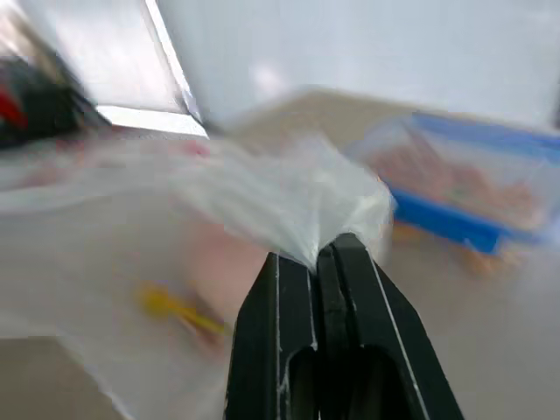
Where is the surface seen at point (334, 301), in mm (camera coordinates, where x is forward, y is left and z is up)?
(64, -11, -17)

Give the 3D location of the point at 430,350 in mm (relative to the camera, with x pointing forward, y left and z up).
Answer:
(58, -27, -24)

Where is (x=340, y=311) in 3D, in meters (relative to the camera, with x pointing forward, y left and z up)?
(0.063, -0.012, -0.019)

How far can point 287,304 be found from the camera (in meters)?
0.06

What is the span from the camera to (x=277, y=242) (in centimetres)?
8.1

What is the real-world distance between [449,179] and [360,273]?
26.7 cm

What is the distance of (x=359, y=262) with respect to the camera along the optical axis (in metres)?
0.07

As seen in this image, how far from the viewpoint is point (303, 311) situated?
6.1 cm

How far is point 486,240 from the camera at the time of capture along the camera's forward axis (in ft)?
0.82

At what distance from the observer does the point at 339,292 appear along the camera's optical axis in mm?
66

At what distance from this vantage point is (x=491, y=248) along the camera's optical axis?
0.25 m

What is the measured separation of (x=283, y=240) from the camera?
80 millimetres

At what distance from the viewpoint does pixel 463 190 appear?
0.927ft
